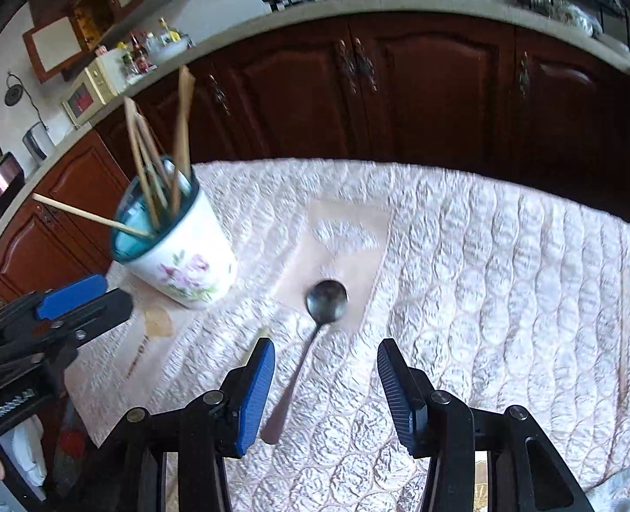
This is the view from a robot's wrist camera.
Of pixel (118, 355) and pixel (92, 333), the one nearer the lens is pixel (92, 333).
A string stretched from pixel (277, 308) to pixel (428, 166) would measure 66.0 cm.
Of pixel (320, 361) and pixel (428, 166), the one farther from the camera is pixel (428, 166).
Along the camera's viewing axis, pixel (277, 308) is 26.2 cm out.
